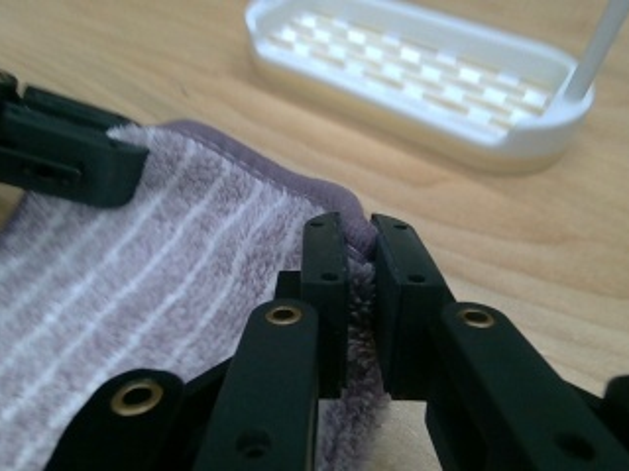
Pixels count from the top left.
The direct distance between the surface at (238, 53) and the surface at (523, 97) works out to 151 mm.
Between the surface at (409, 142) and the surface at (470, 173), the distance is 30 mm.
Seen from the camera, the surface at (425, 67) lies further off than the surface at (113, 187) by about 76 mm.
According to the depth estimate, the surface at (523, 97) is 189 mm from the camera.
